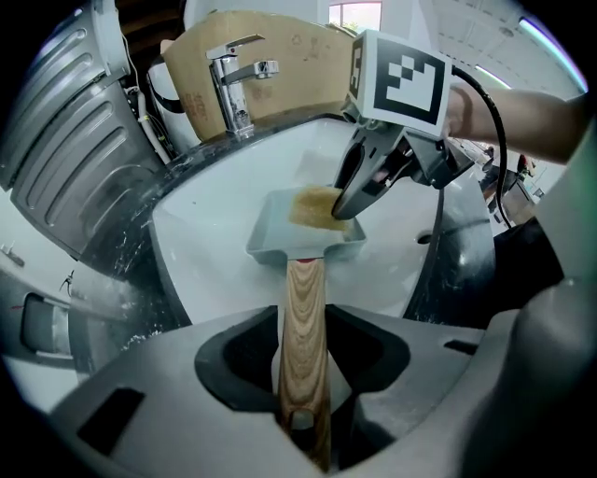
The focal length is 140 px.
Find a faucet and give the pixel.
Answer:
[233, 79]

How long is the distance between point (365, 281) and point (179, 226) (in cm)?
28.5

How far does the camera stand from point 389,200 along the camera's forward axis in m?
0.269

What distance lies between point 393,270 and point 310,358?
0.162m

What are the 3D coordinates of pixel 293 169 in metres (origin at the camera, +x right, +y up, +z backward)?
(-0.015, 0.173, -0.334)

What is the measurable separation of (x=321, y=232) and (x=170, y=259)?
216 millimetres

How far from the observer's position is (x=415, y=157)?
3.36 inches

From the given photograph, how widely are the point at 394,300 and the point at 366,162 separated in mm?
160

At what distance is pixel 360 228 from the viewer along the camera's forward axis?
18.8cm

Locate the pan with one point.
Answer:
(289,245)

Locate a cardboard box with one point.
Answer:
(289,65)

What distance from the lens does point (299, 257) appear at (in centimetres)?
15.4

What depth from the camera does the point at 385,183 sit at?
0.126 metres

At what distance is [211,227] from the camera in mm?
243

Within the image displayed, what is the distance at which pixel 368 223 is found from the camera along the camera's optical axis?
23.5 cm

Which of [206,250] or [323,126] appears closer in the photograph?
[206,250]

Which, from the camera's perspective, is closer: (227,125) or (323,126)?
(227,125)

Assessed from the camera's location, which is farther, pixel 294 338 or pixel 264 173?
pixel 264 173

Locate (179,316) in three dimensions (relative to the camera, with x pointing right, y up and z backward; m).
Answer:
(-0.087, -0.057, -0.076)

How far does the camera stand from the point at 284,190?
12.95 inches
